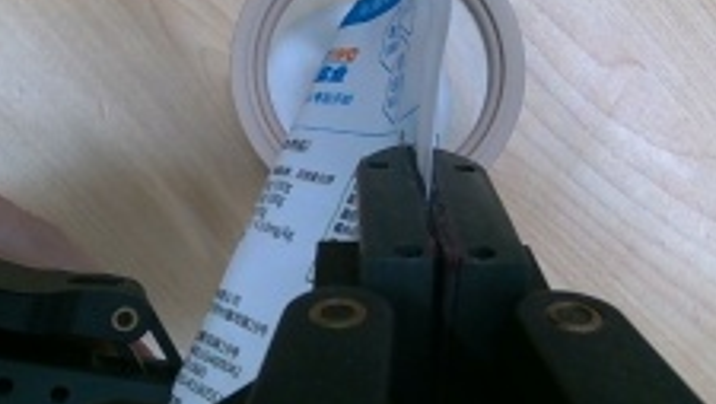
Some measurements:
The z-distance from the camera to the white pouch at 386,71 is 0.143 meters.
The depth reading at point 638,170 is 0.284 meters.
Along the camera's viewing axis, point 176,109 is 0.271 meters out.
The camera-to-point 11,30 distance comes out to 0.266 meters.
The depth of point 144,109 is 0.271 meters.
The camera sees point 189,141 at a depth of 0.272 meters.
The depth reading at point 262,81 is 0.183 meters.
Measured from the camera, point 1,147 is 0.268 meters away.
